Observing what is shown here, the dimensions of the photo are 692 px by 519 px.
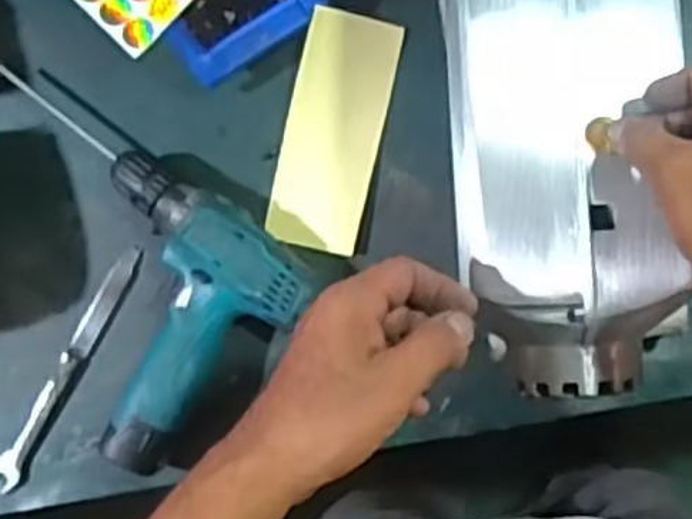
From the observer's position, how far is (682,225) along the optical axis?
42.0 cm

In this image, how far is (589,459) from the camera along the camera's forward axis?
1258mm

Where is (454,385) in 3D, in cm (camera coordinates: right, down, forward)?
(8.5, 9.8, 70.1)

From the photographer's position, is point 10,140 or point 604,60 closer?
point 604,60

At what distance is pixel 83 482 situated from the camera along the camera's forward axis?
74.6cm

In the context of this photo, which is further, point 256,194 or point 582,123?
point 256,194

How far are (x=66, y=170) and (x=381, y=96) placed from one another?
0.26 m

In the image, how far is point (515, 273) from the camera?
1.652ft

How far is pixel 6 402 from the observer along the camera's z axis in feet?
2.46

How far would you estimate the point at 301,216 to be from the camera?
0.72 meters

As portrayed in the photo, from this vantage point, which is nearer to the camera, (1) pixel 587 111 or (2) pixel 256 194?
(1) pixel 587 111

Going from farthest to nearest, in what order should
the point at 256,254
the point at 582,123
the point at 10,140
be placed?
the point at 10,140 > the point at 256,254 > the point at 582,123

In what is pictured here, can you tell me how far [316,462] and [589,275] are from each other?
19.0 cm

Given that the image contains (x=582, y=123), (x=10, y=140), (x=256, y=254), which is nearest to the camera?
(x=582, y=123)

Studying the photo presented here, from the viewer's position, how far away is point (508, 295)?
50.7cm

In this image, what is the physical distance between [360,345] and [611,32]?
235 millimetres

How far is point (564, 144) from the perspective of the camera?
0.50 m

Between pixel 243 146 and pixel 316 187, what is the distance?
0.07 m

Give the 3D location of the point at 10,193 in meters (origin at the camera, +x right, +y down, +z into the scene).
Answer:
(-0.266, -0.055, 0.762)

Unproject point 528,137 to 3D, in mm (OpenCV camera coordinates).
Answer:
(104, -70, 504)

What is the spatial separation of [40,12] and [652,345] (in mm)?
558

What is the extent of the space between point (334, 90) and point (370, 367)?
0.33m

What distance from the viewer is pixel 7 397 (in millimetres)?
750
